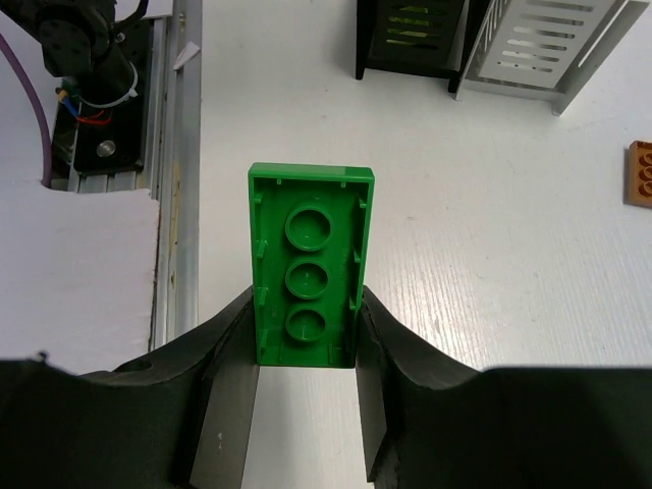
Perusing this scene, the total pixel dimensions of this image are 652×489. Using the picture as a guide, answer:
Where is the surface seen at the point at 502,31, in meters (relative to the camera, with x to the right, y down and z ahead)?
(0.153, -0.190, 0.342)

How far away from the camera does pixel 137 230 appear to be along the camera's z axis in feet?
1.27

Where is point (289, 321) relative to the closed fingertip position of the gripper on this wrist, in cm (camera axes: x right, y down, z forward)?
(-0.5, 0.6, -2.5)

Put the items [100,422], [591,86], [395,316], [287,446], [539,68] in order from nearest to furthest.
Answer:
[100,422] → [287,446] → [395,316] → [539,68] → [591,86]

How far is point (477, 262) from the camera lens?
362 mm

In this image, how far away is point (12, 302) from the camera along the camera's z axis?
36.9cm

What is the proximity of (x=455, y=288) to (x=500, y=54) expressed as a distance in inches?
8.74

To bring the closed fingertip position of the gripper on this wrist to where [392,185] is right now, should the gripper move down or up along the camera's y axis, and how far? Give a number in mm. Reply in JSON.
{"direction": "up", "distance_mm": 80}

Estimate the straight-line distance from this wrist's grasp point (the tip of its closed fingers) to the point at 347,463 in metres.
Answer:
0.22

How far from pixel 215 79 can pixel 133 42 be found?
11.2 cm

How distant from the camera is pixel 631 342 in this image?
13.08 inches

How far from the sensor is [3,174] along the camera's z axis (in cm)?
41.7

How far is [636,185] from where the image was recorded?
1.219 feet

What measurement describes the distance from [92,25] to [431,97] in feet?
1.06

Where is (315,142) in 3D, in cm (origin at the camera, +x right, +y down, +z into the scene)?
(-1.1, -11.2, 41.2)

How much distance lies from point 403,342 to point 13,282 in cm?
42.4

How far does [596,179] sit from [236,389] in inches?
16.31

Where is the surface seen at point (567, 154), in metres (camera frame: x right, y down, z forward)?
(0.241, -0.096, 0.394)

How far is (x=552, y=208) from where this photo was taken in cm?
37.6

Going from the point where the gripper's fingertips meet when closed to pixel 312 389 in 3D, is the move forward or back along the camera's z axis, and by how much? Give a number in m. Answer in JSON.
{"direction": "forward", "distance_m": 0.183}

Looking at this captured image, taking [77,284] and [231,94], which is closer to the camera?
[77,284]

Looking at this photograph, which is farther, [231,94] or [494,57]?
[231,94]

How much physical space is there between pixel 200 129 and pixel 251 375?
0.37 m

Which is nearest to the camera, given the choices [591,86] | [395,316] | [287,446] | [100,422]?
[100,422]

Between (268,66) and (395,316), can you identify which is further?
(268,66)

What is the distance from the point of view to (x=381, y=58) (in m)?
0.42

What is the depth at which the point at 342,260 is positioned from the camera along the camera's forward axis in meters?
0.12
